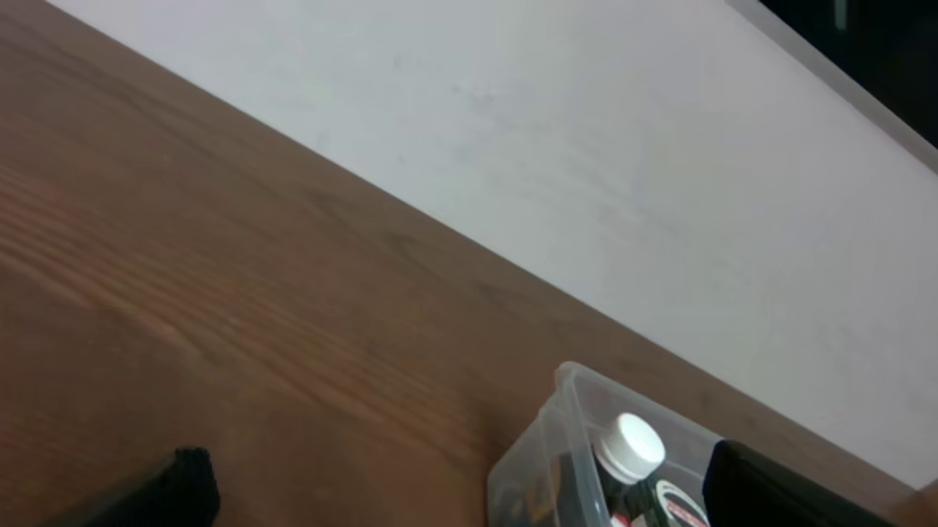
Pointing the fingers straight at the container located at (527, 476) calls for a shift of 4.6 cm to the right and 15.1 cm down.
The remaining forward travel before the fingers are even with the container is 14.2 cm.
